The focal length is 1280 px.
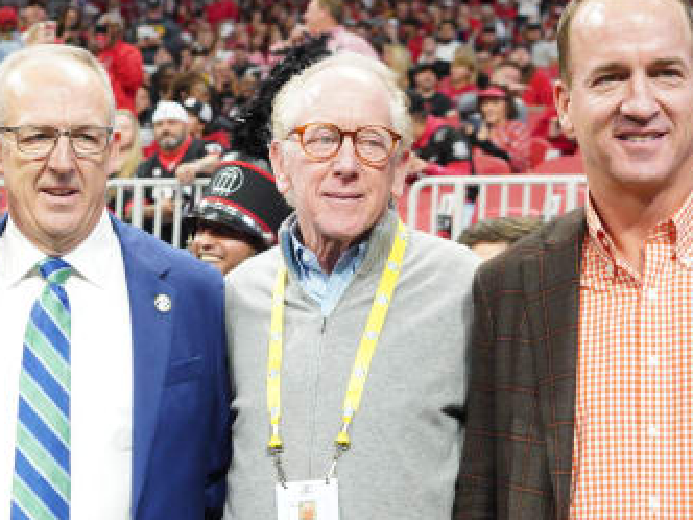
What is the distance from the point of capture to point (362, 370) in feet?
7.97

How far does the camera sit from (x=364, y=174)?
2535 millimetres

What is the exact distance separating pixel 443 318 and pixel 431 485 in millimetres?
324

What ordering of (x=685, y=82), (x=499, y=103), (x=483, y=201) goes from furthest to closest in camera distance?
(x=499, y=103)
(x=483, y=201)
(x=685, y=82)

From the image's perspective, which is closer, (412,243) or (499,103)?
(412,243)

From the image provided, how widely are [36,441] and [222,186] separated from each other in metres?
1.65

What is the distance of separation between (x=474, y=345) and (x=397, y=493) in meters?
0.32

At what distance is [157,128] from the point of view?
8.23m

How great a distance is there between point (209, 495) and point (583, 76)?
3.63ft

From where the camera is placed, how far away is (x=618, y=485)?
228 centimetres

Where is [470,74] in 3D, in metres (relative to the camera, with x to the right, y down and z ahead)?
(1.07, -1.62, 11.37)

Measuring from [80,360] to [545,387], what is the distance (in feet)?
2.88

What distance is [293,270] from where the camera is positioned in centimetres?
262

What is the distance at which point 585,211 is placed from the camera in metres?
2.47

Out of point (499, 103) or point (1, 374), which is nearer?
point (1, 374)

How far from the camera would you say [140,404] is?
2444mm

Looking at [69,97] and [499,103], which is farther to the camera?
[499,103]

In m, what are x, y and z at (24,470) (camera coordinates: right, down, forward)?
(-0.60, 0.40, 2.36)

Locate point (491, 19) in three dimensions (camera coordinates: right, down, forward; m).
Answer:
(2.34, -3.92, 21.36)

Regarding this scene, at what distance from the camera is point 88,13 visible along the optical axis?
26237mm

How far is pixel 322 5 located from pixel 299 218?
5608mm

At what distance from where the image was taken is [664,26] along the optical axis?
90.5 inches

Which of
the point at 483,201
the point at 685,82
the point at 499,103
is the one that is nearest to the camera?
the point at 685,82
